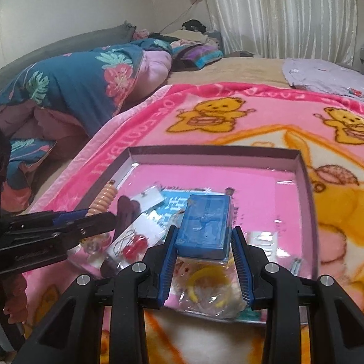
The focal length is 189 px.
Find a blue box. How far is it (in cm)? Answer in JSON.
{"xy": [207, 226], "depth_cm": 10.8}
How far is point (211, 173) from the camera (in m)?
0.291
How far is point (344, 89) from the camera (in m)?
0.521
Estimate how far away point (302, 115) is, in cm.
40.1
